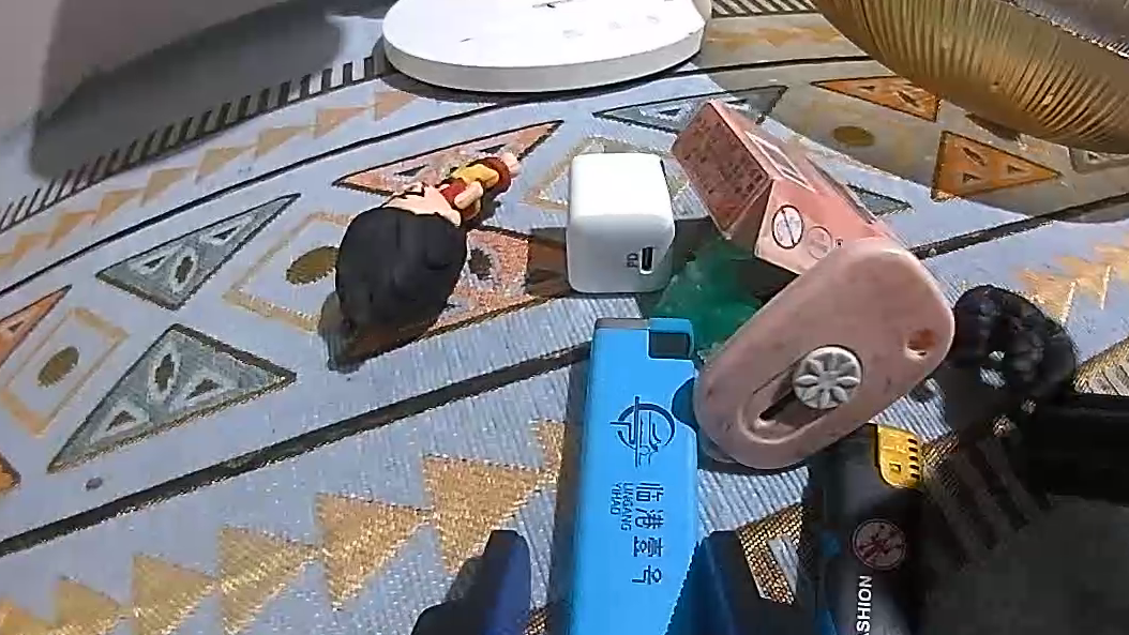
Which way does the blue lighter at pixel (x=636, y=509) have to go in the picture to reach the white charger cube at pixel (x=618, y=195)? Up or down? Up.
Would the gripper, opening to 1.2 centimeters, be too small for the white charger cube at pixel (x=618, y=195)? Yes.
